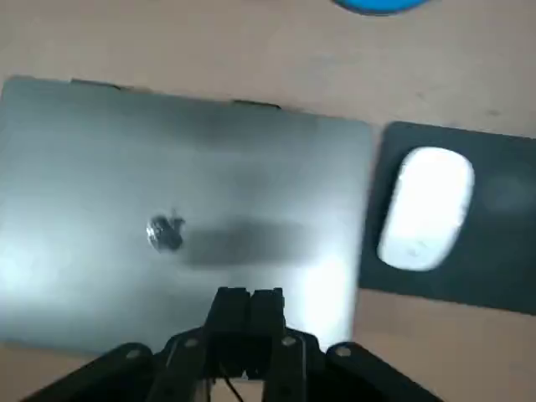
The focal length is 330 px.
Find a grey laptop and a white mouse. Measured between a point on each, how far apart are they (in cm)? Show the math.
Grey laptop: pixel (144, 201), depth ≈ 25.7 cm
White mouse: pixel (430, 200), depth ≈ 26.6 cm
Gap in the image plane ≈ 23.2 cm
Depth gap = 26.6 - 25.7 = 0.9 cm
Total distance = √(gap in the image plane² + depth gap²) = √(23.2² + 0.9²) = 23.2 cm
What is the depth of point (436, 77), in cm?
26.2
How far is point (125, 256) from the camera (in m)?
0.255
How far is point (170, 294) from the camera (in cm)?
25.4
